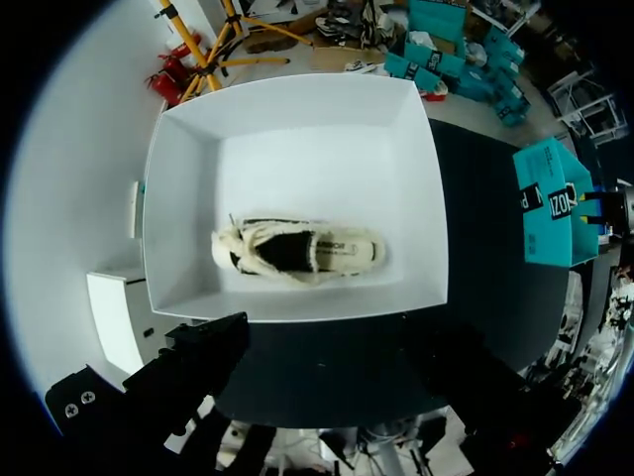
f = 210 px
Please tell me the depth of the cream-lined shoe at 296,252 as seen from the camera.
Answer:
Maybe 0.278 metres.
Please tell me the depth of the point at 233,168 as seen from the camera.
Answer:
Maybe 0.339 metres.
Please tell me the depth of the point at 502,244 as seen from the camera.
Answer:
Maybe 0.344 metres.
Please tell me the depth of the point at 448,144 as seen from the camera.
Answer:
Maybe 0.343 metres.
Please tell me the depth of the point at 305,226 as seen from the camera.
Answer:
Maybe 0.271 metres.
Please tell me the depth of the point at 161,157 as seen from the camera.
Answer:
Maybe 0.226 metres.
